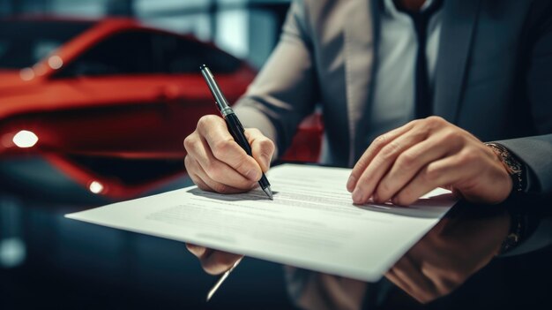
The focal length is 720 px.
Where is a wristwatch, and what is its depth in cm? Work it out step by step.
Pixel: (510, 165)
Edge pixels: (494, 142), (524, 188)
Apparent size = √((524 − 494)² + (188 − 142)²) = 55 px
True size ≈ 4.9 cm
Distance = focal length × true size ÷ apparent size = 720 × 4.9 ÷ 55 = 64.1 cm
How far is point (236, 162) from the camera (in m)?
0.626
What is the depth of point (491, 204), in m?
0.611
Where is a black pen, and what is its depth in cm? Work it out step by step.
Pixel: (231, 121)
Edge pixels: (203, 64), (272, 199)
Apparent size = √((272 − 203)² + (199 − 64)²) = 152 px
True size ≈ 14.0 cm
Distance = focal length × true size ÷ apparent size = 720 × 14.0 ÷ 152 = 66.3 cm
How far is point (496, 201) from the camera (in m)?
0.608
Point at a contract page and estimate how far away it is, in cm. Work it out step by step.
Pixel: (286, 223)
Edge pixels: (66, 215), (436, 223)
Apparent size = √((436 − 66)² + (223 − 215)²) = 370 px
True size ≈ 28.3 cm
Distance = focal length × true size ÷ apparent size = 720 × 28.3 ÷ 370 = 55.1 cm
